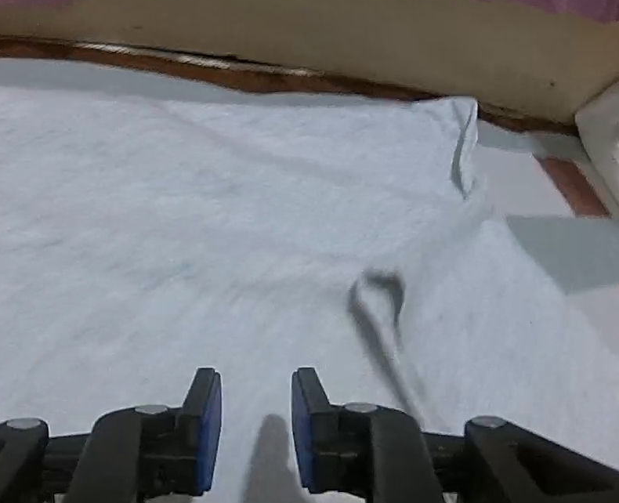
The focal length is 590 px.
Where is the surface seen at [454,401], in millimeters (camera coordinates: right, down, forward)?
(62, 63, 236)

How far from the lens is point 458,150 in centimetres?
37.9

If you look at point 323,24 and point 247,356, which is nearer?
point 247,356

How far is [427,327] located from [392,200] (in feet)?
0.27

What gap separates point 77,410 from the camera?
0.16 m

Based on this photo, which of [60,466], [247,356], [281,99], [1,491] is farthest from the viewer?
[281,99]

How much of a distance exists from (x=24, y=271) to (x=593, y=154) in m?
0.51

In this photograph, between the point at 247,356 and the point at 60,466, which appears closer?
the point at 60,466

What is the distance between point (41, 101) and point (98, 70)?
0.140 feet

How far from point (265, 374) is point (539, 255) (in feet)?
0.74

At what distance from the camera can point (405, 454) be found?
90mm

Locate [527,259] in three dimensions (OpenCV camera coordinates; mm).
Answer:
(133, 5, 337)

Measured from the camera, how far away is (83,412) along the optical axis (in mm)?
164

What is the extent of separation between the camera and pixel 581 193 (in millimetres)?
451

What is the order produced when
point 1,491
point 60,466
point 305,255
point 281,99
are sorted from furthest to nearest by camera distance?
point 281,99 → point 305,255 → point 60,466 → point 1,491

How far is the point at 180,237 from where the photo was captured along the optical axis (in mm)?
229

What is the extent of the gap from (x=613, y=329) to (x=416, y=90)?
219 mm

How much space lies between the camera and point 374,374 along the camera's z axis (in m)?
0.23

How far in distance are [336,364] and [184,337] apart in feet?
0.20

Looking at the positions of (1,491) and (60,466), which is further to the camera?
(60,466)

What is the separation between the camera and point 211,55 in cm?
32.4

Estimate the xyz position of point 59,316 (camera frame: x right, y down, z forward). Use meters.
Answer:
(-0.083, 0.022, 0.181)

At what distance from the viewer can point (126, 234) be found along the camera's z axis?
21.7 cm
